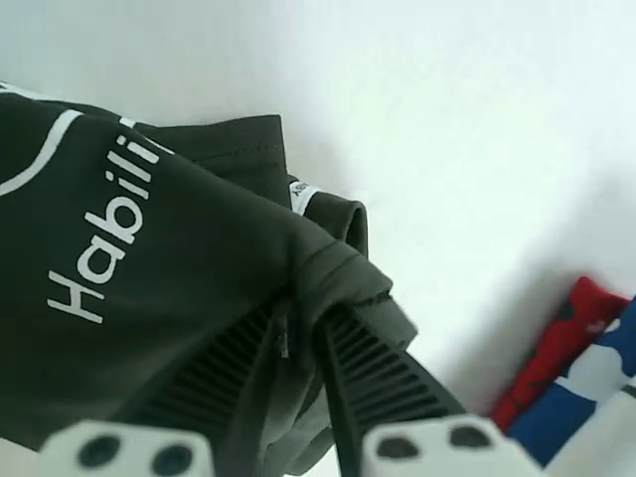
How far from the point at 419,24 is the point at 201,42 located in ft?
0.25

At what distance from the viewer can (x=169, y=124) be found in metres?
0.17

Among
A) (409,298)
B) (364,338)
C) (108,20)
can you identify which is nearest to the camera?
(364,338)

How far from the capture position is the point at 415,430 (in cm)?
7.6

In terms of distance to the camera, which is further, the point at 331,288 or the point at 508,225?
the point at 508,225

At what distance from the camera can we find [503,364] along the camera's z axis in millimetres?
198

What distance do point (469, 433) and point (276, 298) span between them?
0.06 m

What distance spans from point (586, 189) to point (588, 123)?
2.5 cm

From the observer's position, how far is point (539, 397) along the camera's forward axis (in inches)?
7.12

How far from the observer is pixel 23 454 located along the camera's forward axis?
20.3cm

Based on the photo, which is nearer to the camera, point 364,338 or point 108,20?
point 364,338

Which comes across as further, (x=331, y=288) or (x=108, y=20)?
(x=108, y=20)

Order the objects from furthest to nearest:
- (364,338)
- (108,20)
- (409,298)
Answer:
(409,298) → (108,20) → (364,338)

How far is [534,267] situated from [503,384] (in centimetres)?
5.5

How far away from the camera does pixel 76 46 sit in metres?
0.16

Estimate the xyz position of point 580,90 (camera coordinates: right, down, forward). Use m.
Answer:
(0.094, -0.055, 0.166)

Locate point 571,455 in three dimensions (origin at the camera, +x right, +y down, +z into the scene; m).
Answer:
(0.084, 0.074, 0.153)

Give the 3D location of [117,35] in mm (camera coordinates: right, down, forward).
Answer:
(-72, -71, 156)

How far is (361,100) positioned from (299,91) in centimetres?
2.3

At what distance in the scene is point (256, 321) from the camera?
115 mm

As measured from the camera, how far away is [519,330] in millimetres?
193

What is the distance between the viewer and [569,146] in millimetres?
172

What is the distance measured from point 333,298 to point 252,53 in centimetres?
9.5
